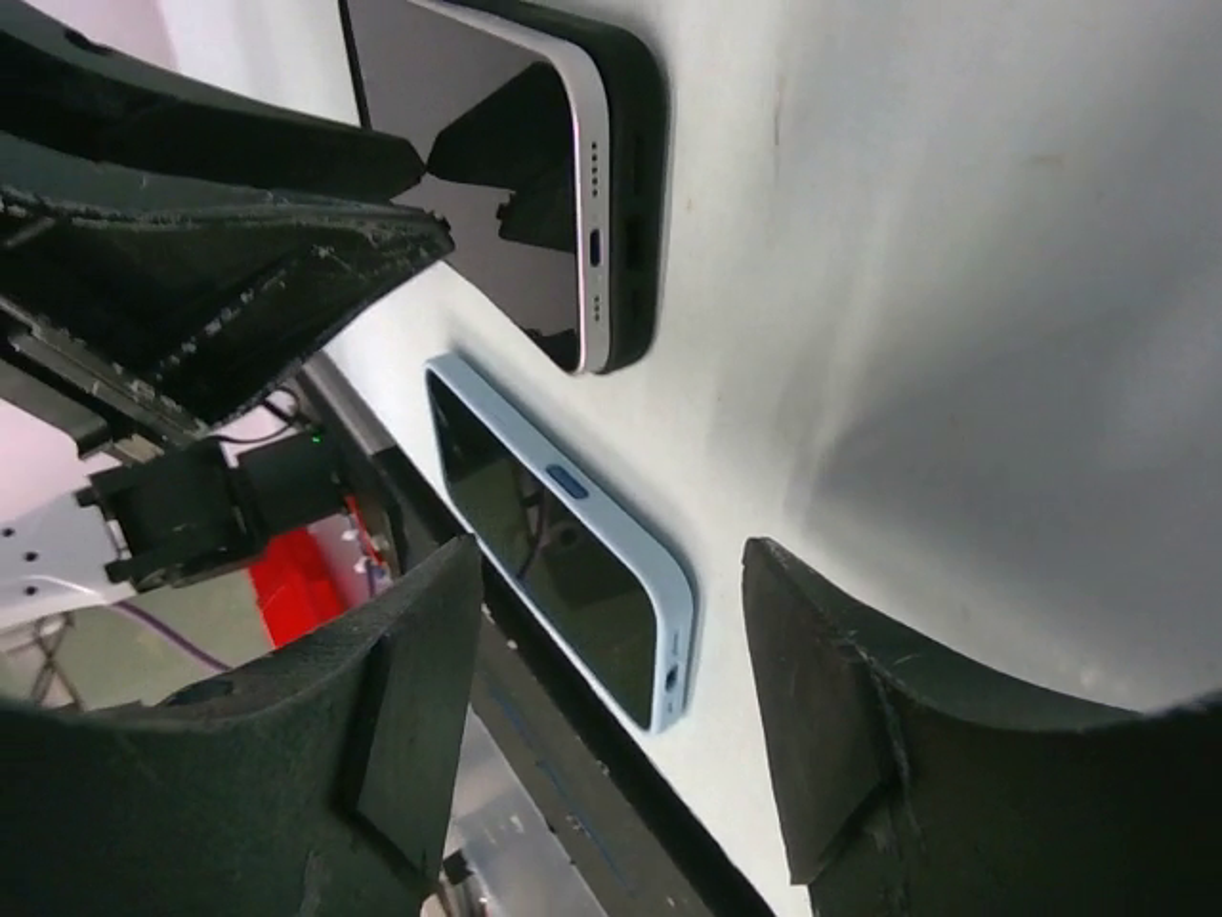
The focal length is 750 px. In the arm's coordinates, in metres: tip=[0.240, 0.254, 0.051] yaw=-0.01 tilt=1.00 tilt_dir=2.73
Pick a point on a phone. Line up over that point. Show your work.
Phone: pixel (592, 574)
Spot straight below the gripper: (748, 489)
Offset right in the image ≈ -0.048 m
Offset up in the image ≈ -0.052 m
Image right, in the arm's axes = (cos(yaw), sin(yaw)) = (cos(-0.01), sin(-0.01)) = (1.000, -0.010)
Image up, in the arm's axes = (-sin(yaw), cos(yaw)) = (0.010, 1.000)
Move = offset right × image right + offset up × image up = -0.048 × (1.000, -0.010) + (-0.052) × (0.010, 1.000) = (-0.049, -0.052) m
Goal = tip + move = (0.240, 0.254) + (-0.049, -0.052) = (0.191, 0.202) m
Length of the move = √((-0.049)² + (-0.052)²) = 0.071 m
Lined up to begin with (within 0.02 m)? 0.071 ≥ 0.02, so no
